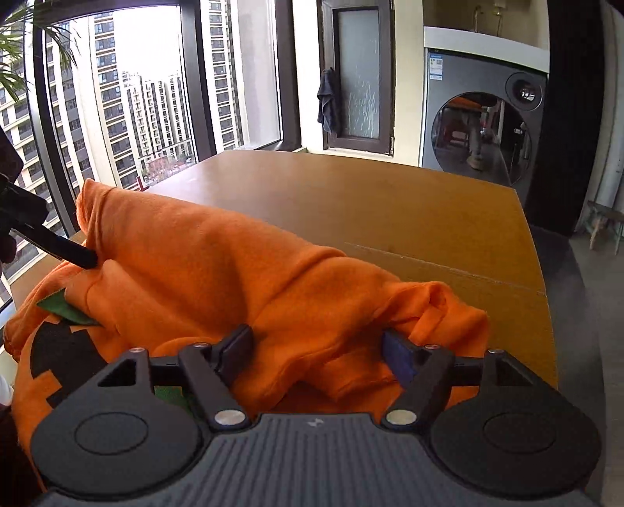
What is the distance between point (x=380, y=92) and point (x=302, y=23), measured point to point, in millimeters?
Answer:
My estimate is 656 mm.
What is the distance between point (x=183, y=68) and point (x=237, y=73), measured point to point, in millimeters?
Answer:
My estimate is 704 mm.
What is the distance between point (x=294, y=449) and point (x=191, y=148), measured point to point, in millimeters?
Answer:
My estimate is 1442 mm.
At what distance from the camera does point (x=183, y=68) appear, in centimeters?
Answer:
Its depth is about 98.3 cm.
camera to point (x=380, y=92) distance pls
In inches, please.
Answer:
Looks like 54.9 in.
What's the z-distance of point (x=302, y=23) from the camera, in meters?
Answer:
Maybe 1.292 m.
